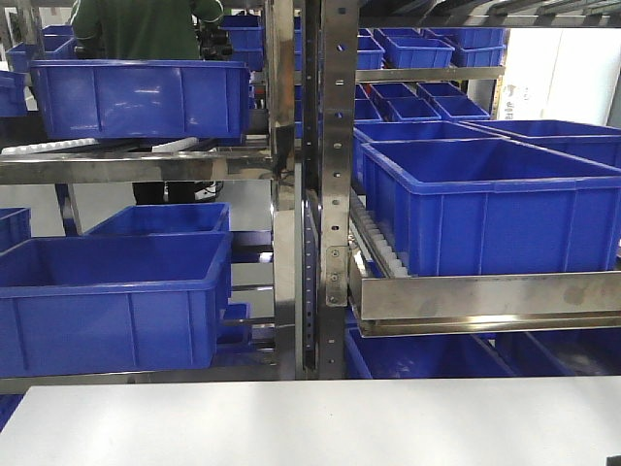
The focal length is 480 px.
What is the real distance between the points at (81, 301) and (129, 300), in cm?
8.2
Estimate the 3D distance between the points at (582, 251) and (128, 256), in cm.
96.2
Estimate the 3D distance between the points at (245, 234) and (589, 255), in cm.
108.4
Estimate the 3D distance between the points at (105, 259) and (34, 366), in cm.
35.1
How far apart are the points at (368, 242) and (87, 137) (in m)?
0.69
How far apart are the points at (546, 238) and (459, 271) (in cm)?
14.4
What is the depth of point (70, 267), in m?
1.15
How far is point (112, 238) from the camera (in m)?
1.15
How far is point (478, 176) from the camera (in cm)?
116.5
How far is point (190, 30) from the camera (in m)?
2.40
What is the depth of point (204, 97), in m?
1.11
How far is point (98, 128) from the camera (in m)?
1.12
